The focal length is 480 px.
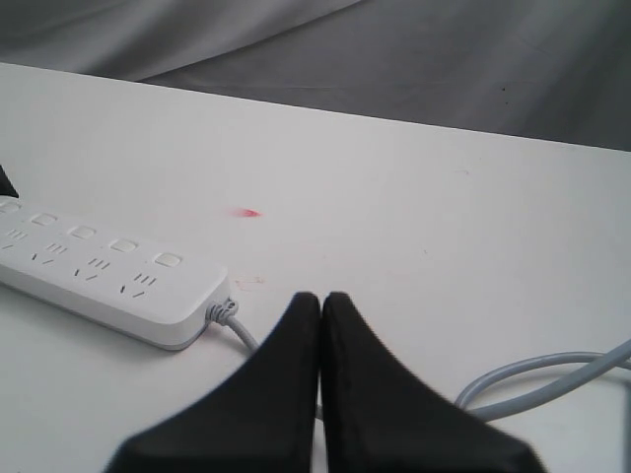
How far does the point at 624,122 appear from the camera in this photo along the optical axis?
3.404 ft

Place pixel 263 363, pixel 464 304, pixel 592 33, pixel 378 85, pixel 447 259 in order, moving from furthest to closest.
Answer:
pixel 378 85, pixel 592 33, pixel 447 259, pixel 464 304, pixel 263 363

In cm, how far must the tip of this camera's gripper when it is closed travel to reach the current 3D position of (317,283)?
27.7

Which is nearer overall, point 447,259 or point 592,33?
point 447,259

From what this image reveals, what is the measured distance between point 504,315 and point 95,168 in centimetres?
44.4

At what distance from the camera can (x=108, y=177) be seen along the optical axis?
0.526m

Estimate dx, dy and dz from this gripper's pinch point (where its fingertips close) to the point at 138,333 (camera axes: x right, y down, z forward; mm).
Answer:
(-119, 45, 205)

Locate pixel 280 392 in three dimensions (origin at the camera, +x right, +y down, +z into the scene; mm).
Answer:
(-5, 26, 72)

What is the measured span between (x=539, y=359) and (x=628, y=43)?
899 millimetres

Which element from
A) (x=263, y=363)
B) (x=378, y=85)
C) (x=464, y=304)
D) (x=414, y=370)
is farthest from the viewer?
(x=378, y=85)

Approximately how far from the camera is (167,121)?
65.8 centimetres

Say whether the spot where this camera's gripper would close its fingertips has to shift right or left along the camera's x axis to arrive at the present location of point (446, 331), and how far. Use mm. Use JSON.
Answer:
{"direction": "right", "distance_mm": 95}

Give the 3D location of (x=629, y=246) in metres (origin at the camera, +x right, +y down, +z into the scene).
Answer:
(0.292, 0.029, 0.455)

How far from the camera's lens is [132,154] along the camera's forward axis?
57.4 cm

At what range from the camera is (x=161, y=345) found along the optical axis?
32.5 centimetres

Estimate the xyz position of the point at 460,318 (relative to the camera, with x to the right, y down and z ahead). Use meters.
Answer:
(0.111, 0.078, 0.370)

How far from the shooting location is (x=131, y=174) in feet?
1.752

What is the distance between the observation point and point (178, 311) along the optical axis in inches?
12.57

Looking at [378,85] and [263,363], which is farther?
[378,85]

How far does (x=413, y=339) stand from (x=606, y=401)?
0.125 m

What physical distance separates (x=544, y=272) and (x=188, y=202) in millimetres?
337

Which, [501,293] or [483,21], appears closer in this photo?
[501,293]

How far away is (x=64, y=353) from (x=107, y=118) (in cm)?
41.6

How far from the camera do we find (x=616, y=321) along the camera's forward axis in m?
0.374

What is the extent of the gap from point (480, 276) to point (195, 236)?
0.828 ft

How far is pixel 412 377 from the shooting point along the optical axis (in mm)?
77

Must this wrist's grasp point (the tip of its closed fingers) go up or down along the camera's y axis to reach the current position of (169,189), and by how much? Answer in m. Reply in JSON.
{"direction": "up", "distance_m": 0.061}
